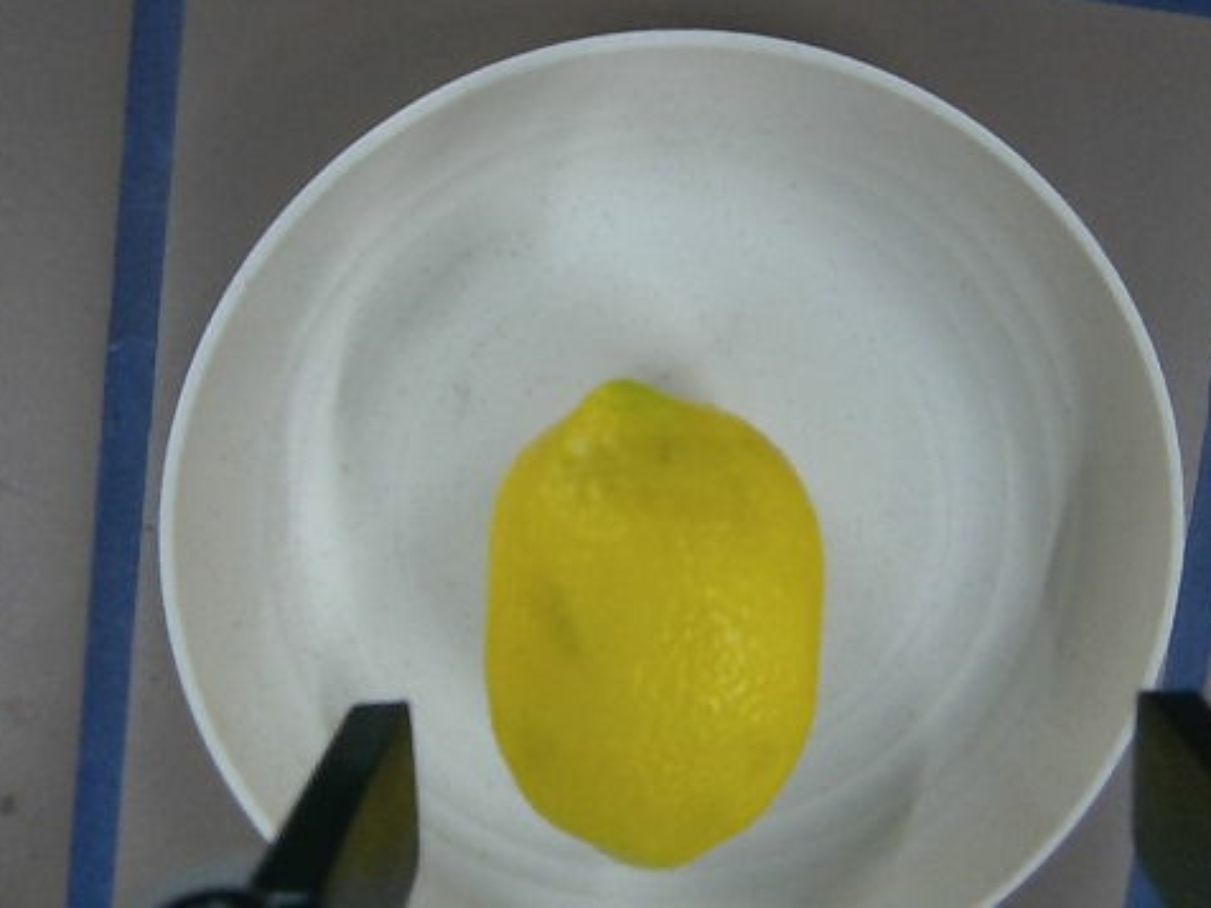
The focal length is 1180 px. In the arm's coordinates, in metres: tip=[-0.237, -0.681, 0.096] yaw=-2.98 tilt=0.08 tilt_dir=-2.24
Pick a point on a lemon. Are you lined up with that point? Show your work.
Lemon: at (655, 558)
Going straight down, the gripper lands at: (742, 645)
Error right in the picture ≈ -0.014 m
Error up in the picture ≈ 0.014 m
Picture right, in the arm's axes = (cos(yaw), sin(yaw)) = (cos(-2.98), sin(-2.98)) = (-0.987, -0.161)
Picture up, in the arm's axes = (-sin(yaw), cos(yaw)) = (0.161, -0.987)
Move = error right × picture right + error up × picture up = -0.014 × (-0.987, -0.161) + 0.014 × (0.161, -0.987) = (0.016, -0.012) m
New position = tip + move = (-0.237, -0.681) + (0.016, -0.012) = (-0.221, -0.693) m
Length of the move = √(0.016² + (-0.012)²) = 0.02000 m
Lined up (within 0.02 m)? 0.02000 ≥ 0.02, so no
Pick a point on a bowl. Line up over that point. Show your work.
Bowl: at (744, 222)
Going straight down, the gripper lands at: (742, 645)
Error right in the picture ≈ 0.007 m
Error up in the picture ≈ 0.069 m
Picture right, in the arm's axes = (cos(yaw), sin(yaw)) = (cos(-2.98), sin(-2.98)) = (-0.987, -0.161)
Picture up, in the arm's axes = (-sin(yaw), cos(yaw)) = (0.161, -0.987)
Move = error right × picture right + error up × picture up = 0.007 × (-0.987, -0.161) + 0.069 × (0.161, -0.987) = (0.004, -0.069) m
New position = tip + move = (-0.237, -0.681) + (0.004, -0.069) = (-0.233, -0.750) m
Length of the move = √(0.004² + (-0.069)²) = 0.069 m
Already lined up (within 0.02 m)? 0.069 ≥ 0.02, so no
